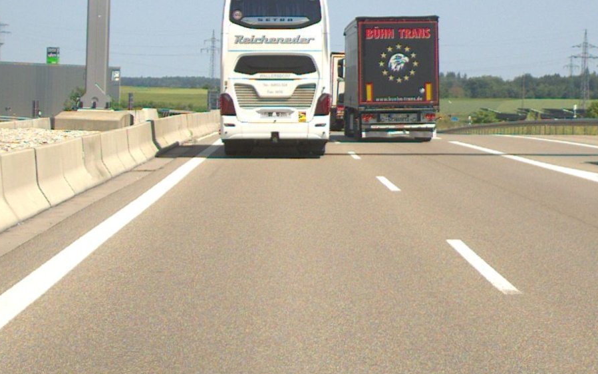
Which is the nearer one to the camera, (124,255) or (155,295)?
(155,295)

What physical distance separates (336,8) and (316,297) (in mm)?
34700

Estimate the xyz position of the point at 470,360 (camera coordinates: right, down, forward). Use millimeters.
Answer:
(959, 961, 12778)

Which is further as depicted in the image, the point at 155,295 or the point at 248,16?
the point at 248,16

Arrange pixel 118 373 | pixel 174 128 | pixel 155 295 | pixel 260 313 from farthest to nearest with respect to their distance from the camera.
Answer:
pixel 174 128 → pixel 155 295 → pixel 260 313 → pixel 118 373

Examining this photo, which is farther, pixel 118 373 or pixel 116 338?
pixel 116 338

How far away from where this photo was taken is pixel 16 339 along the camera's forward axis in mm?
13771

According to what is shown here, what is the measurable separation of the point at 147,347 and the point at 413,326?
2076mm

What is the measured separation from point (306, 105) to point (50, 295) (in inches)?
1354

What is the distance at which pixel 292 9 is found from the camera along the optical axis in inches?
2011

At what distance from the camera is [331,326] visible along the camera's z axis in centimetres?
1464

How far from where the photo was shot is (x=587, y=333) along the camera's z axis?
46.7 ft

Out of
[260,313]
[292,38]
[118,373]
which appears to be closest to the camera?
[118,373]

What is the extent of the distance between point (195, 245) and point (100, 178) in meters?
12.8

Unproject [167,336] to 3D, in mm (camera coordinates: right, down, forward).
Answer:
(-803, 907, 13990)

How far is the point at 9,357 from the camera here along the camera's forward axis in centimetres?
1287

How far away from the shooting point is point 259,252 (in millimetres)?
21027

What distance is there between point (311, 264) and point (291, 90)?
103 feet

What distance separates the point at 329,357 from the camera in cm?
1298

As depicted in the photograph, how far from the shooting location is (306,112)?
51.0 metres

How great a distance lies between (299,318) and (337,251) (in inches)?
236

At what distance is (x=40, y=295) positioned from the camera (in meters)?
16.6

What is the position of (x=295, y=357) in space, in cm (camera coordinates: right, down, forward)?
(-2, 95, 1288)
